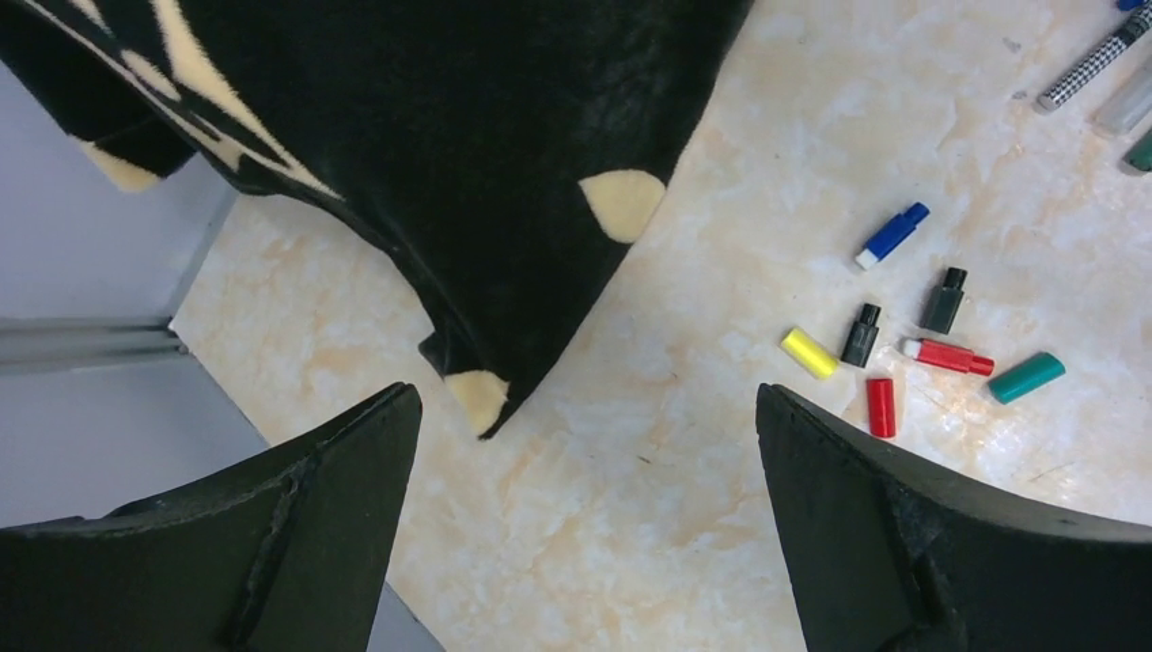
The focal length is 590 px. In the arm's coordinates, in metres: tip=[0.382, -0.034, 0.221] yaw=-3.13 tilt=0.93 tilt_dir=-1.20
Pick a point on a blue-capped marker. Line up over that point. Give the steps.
Blue-capped marker: at (898, 230)
Where the gripper would land: (736, 352)
Error right in the image ≈ 0.082 m
Error up in the image ≈ 0.065 m
Image right, in the arm's axes = (cos(yaw), sin(yaw)) = (cos(-3.13), sin(-3.13)) = (-1.000, -0.012)
Image up, in the arm's axes = (-sin(yaw), cos(yaw)) = (0.012, -1.000)
Move = error right × image right + error up × image up = 0.082 × (-1.000, -0.012) + 0.065 × (0.012, -1.000) = (-0.081, -0.066) m
Goal = tip + move = (0.382, -0.034) + (-0.081, -0.066) = (0.301, -0.100) m
Length of the move = √((-0.081)² + (-0.066)²) = 0.104 m
Lined up already (within 0.02 m)? 0.104 ≥ 0.02, so no
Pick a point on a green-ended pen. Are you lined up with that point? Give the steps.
Green-ended pen: at (1042, 367)
Where the gripper would land: (736, 352)
Error right in the image ≈ 0.145 m
Error up in the image ≈ -0.003 m
Image right, in the arm's axes = (cos(yaw), sin(yaw)) = (cos(-3.13), sin(-3.13)) = (-1.000, -0.012)
Image up, in the arm's axes = (-sin(yaw), cos(yaw)) = (0.012, -1.000)
Move = error right × image right + error up × image up = 0.145 × (-1.000, -0.012) + (-0.003) × (0.012, -1.000) = (-0.145, 0.001) m
Goal = tip + move = (0.382, -0.034) + (-0.145, 0.001) = (0.237, -0.033) m
Length of the move = √((-0.145)² + 0.001²) = 0.145 m
Lined up (within 0.02 m)? 0.145 ≥ 0.02, so no
